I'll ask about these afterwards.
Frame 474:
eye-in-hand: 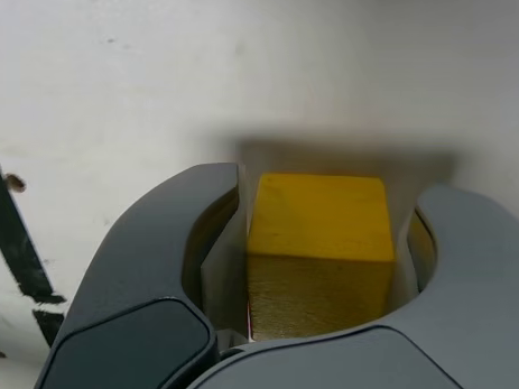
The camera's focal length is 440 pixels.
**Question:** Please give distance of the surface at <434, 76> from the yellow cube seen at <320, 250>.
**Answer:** Roughly 6.3 cm

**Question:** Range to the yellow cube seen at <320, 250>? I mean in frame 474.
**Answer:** Roughly 11.4 cm

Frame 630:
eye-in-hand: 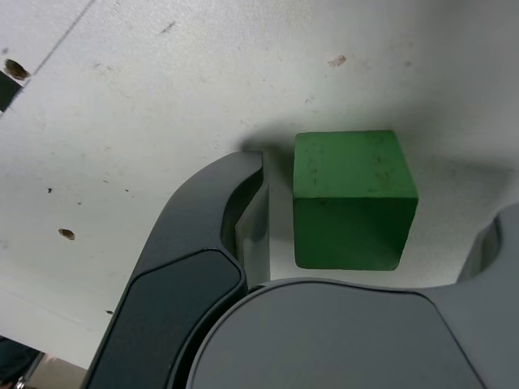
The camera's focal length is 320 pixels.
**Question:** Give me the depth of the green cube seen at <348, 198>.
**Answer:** Roughly 9.7 cm

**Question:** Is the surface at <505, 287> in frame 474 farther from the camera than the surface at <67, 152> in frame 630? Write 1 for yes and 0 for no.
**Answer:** 0

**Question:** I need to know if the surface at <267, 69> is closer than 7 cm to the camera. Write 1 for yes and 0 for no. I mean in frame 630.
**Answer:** 0

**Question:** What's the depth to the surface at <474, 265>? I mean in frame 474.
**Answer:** Roughly 7.7 cm

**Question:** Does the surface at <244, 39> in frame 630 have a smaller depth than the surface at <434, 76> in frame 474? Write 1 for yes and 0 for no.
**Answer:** 1

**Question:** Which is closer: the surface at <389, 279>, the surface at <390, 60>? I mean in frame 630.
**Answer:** The surface at <390, 60>

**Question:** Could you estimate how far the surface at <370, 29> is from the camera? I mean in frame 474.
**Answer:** Roughly 12.7 cm

